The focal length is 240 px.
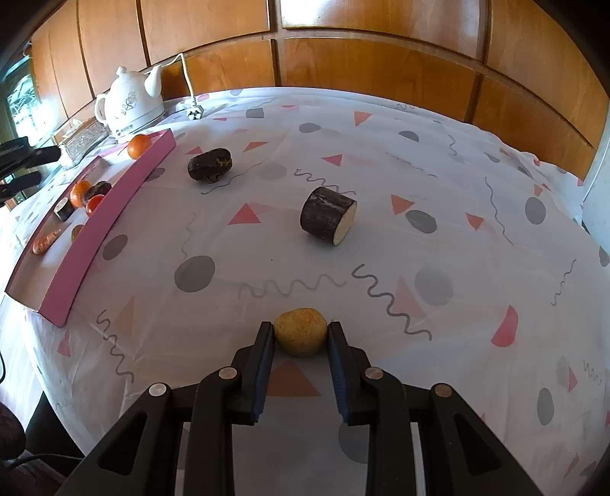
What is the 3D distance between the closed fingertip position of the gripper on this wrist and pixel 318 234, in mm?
64

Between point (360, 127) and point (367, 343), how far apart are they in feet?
0.926

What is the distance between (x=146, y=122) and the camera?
381mm

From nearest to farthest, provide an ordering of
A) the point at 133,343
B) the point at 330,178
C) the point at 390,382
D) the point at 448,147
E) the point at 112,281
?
the point at 390,382
the point at 133,343
the point at 112,281
the point at 330,178
the point at 448,147

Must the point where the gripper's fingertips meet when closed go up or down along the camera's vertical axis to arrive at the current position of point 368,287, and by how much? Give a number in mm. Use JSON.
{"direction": "up", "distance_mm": 23}

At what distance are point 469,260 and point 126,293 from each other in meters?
0.271

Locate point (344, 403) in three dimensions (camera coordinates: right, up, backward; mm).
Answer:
(16, -48, -71)

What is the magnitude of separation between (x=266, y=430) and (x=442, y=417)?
3.18 inches

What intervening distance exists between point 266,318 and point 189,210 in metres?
0.130

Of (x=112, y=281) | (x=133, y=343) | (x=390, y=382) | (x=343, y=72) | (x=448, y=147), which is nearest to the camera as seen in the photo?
(x=390, y=382)

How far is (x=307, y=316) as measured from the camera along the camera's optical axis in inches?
4.43

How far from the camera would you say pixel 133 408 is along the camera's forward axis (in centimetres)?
5.3

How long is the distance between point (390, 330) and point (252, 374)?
3.36 inches

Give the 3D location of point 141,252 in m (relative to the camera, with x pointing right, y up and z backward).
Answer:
(-0.134, 0.012, -0.165)

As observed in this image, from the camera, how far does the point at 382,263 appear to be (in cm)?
15.6

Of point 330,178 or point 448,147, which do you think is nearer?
point 330,178

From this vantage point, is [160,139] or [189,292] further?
[160,139]

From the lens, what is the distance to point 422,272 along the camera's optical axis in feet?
0.494

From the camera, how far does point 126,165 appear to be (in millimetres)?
271

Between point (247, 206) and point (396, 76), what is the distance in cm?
38.0

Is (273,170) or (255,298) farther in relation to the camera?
(273,170)

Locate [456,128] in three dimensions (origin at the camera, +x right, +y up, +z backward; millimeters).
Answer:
(287, 251, -300)

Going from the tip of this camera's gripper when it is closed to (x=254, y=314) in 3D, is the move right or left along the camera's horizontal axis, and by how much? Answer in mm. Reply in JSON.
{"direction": "left", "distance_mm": 28}

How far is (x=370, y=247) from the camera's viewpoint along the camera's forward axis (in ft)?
0.543

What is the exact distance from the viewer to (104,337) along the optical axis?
0.391ft

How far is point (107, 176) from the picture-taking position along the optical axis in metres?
0.265

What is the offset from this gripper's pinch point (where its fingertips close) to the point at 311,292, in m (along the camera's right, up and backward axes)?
(0.006, 0.021, -0.015)
